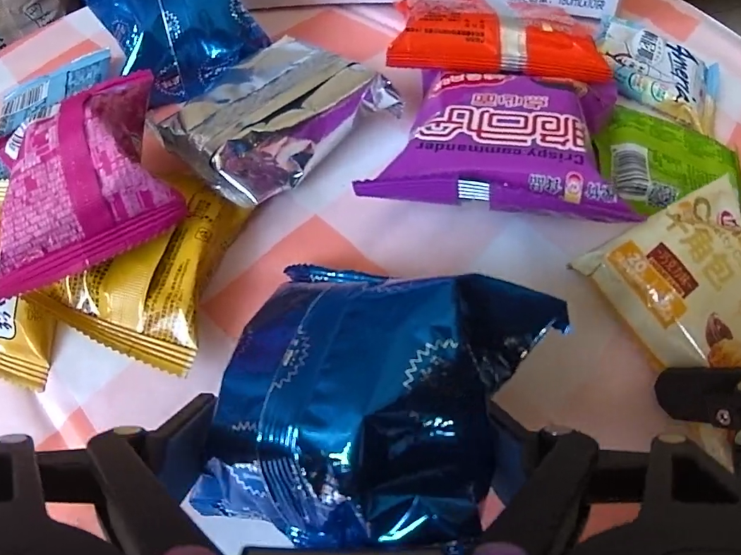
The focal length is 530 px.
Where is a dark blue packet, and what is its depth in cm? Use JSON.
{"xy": [352, 431], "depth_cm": 10.1}
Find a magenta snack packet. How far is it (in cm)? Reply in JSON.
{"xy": [82, 199], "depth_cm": 14.6}
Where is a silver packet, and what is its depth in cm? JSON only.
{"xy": [281, 107], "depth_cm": 18.4}
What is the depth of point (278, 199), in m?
0.201
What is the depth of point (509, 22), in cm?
19.6
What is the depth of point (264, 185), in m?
0.182
